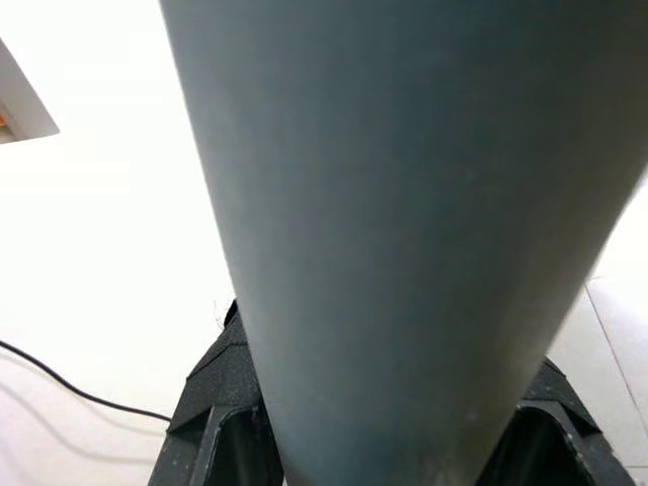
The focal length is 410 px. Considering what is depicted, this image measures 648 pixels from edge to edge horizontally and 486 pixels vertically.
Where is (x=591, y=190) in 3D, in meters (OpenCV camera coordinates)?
(0.034, -0.006, 0.053)

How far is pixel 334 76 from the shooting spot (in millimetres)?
48

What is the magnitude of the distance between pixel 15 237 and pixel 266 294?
698 millimetres

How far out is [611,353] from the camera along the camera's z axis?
85.9 centimetres

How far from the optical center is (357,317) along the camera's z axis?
2.18 inches

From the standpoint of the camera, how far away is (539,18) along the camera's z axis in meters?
0.045

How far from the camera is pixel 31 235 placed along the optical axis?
617 mm

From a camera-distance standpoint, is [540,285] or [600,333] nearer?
[540,285]

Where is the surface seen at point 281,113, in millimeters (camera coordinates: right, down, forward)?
(-5, -15, 50)

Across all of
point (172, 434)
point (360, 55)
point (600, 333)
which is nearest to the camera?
point (360, 55)

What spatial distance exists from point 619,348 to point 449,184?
1.042 meters

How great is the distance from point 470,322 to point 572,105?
1.16 inches

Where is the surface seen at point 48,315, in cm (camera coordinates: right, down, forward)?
(-40.6, 11.5, 59.9)

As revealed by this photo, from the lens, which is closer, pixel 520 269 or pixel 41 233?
pixel 520 269

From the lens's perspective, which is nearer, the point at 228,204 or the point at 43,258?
the point at 228,204

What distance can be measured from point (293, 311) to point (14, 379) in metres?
0.658

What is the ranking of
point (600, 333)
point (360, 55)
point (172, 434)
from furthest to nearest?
point (600, 333) → point (172, 434) → point (360, 55)

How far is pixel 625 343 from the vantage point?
866mm

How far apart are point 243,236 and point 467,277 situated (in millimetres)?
32

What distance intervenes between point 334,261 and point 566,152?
3.2 centimetres

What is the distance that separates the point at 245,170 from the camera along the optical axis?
0.055 meters

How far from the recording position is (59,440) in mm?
565

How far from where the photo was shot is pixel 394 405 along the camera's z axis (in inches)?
2.51
